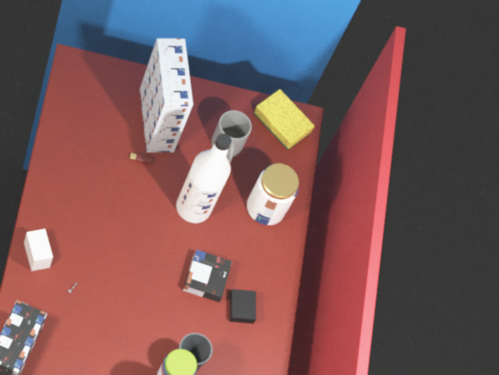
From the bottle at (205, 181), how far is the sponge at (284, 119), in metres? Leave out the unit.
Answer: 0.36
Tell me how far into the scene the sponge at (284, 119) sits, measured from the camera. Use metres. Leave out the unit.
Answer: 3.63
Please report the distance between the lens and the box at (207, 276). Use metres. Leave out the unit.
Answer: 3.43
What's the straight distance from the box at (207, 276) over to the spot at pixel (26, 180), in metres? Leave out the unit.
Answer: 0.43
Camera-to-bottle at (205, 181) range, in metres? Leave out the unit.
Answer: 3.35
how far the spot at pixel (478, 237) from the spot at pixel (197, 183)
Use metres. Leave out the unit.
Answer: 1.59
